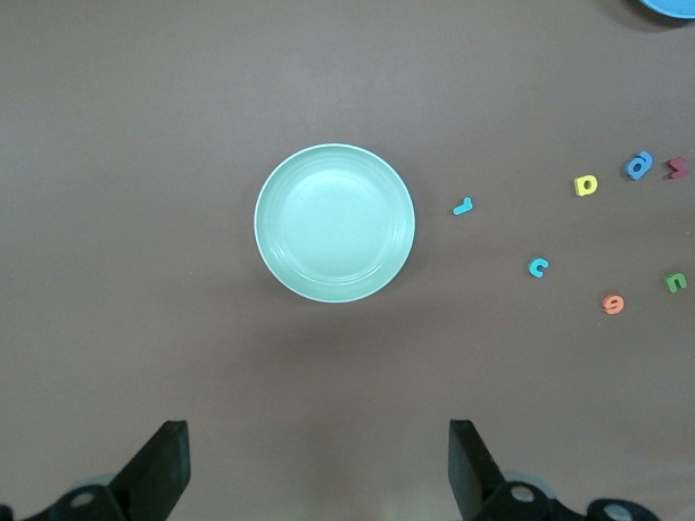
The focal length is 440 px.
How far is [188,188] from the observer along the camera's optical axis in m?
0.554

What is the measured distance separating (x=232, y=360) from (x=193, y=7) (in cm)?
44.2

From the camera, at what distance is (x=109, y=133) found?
538 mm

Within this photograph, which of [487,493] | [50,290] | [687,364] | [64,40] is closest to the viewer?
[487,493]

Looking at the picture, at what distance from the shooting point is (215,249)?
0.571 m

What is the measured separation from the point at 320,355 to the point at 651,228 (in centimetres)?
47.4

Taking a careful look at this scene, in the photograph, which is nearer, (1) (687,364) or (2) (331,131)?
(2) (331,131)

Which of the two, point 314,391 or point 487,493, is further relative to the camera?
point 314,391

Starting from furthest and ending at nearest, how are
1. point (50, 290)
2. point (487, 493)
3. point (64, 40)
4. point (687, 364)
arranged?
point (687, 364)
point (50, 290)
point (64, 40)
point (487, 493)

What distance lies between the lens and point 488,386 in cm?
62.2

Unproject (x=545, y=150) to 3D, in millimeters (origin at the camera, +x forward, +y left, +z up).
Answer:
(554, -250, 139)

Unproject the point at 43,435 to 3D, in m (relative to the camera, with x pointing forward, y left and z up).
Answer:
(0.621, 0.433, -0.249)

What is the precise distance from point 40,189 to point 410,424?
58.2 cm

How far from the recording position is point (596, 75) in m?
0.537

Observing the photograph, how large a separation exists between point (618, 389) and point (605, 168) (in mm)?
316

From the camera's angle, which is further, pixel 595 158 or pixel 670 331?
pixel 670 331

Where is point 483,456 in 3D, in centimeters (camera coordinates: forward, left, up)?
(12.3, -3.8, -5.5)

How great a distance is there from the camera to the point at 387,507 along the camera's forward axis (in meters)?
0.661

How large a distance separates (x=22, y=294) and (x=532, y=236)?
2.224 feet

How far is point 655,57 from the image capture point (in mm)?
534

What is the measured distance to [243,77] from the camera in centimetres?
52.8

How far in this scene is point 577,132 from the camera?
0.551 metres

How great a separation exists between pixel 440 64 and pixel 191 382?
52.9 centimetres
